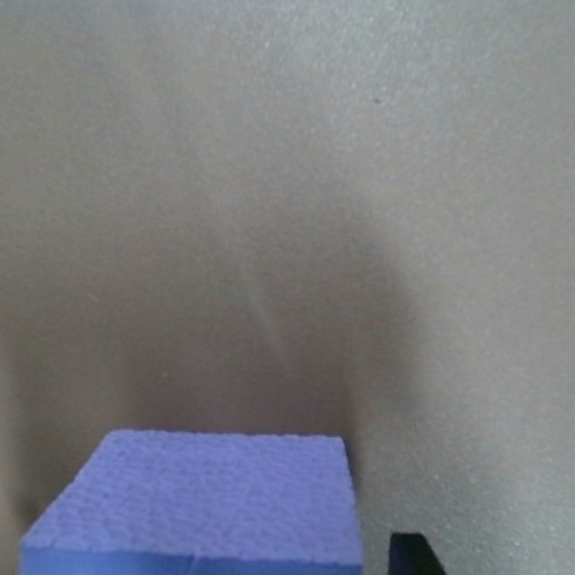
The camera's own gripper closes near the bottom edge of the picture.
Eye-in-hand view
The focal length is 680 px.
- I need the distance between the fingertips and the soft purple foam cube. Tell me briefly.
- About 52 millimetres from the soft purple foam cube.
